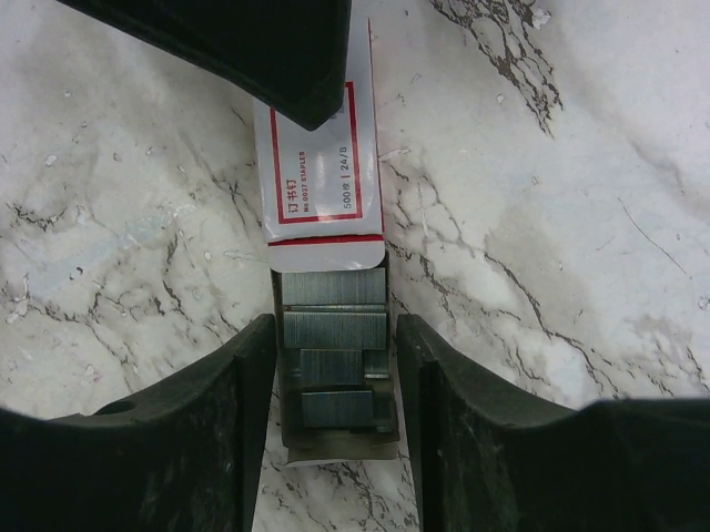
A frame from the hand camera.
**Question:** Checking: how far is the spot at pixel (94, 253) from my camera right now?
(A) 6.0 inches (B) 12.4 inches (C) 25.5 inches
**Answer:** A

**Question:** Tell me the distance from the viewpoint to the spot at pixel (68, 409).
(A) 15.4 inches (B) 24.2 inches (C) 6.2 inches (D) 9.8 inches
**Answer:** C

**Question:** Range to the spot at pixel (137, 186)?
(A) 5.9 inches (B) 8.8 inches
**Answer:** A

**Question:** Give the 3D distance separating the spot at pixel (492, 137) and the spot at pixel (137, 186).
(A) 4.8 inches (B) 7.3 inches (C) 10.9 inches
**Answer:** A

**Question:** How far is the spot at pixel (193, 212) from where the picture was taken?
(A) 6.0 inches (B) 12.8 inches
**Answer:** A

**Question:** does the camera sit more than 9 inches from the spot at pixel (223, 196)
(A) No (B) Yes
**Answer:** A

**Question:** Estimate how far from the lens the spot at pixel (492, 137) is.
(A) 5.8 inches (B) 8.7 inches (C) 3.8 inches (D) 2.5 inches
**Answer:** A

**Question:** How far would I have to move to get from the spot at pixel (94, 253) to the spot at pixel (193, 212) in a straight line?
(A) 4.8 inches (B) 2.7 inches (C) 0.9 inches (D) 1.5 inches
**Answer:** D

